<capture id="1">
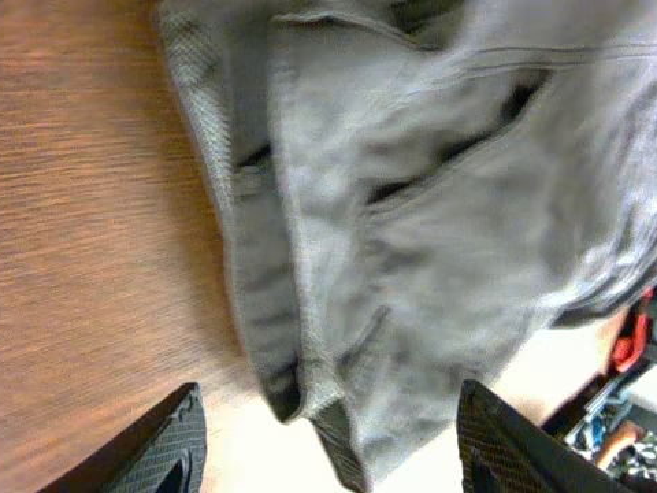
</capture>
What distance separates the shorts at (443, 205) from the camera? Roughly 9.2 inches
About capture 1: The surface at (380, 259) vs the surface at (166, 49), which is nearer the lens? The surface at (166, 49)
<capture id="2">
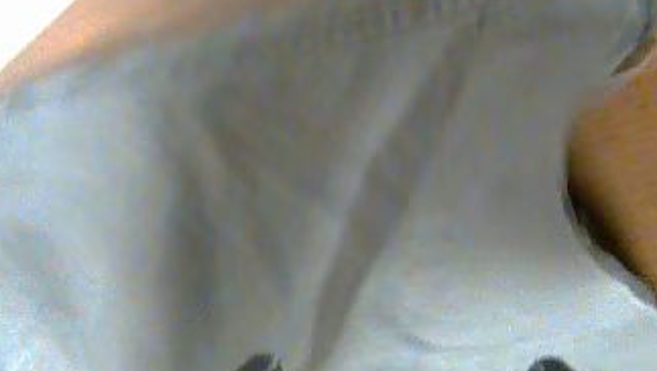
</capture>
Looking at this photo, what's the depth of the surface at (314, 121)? Roughly 9.9 inches
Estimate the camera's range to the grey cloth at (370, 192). Roughly 9.3 inches
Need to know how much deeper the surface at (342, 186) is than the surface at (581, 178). Roughly 2.4 inches
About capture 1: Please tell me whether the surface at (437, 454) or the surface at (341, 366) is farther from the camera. The surface at (437, 454)
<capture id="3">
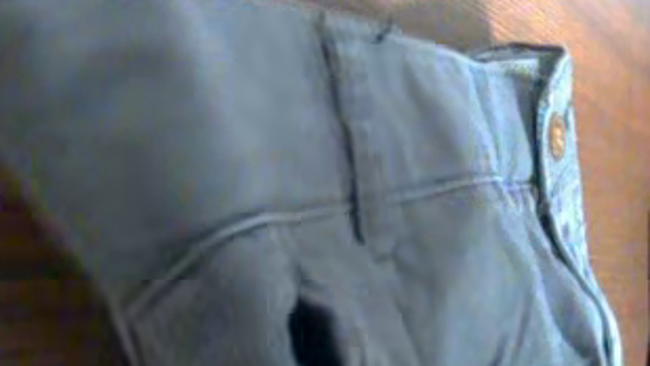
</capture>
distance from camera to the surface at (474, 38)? Roughly 10.0 inches
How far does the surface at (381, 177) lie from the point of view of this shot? Roughly 6.7 inches
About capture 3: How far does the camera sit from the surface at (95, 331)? Roughly 5.1 inches
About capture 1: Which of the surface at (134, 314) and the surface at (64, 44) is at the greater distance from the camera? The surface at (134, 314)
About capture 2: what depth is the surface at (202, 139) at Roughly 11.6 inches
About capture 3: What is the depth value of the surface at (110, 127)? Roughly 4.8 inches
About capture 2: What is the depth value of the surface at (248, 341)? Roughly 11.6 inches
